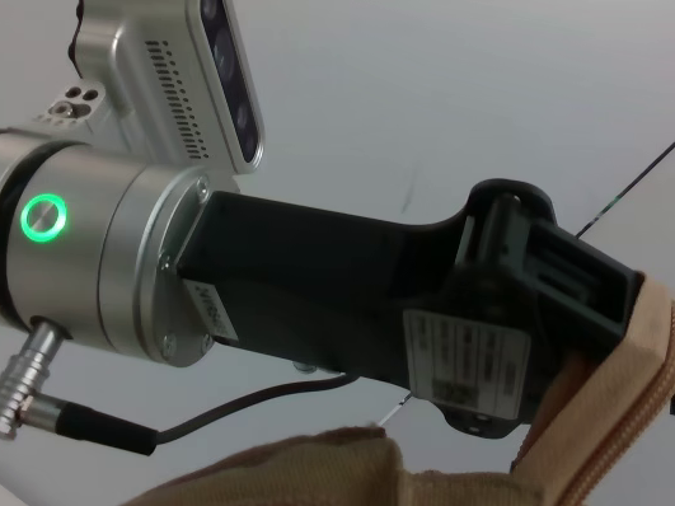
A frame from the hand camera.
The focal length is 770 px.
Could you estimate how far the surface at (308, 399) is from the camera? (Unit: cm) Use a full sentence. The camera depth at the surface at (308, 399) is 74.6 cm.
What's the depth of the surface at (440, 211) in this frame? (Unit: cm) Use a full sentence. The camera sees the surface at (440, 211) at a depth of 74.7 cm.
What's the camera depth reading for the surface at (365, 186)? (Unit: cm) Use a full sentence. The camera sees the surface at (365, 186) at a depth of 71.3 cm.
Compared with the surface at (660, 186), is the surface at (318, 178) closer to the camera? Answer yes or no. Yes.
Would the surface at (401, 183) be more than 100 cm from the camera in this shot? Answer yes or no. No.
How far is it from the surface at (328, 407) over to the surface at (318, 178)? (Unit: cm) Use a full sentence. The straight-line distance between the surface at (328, 407) and the surface at (318, 178) is 22.7 cm.
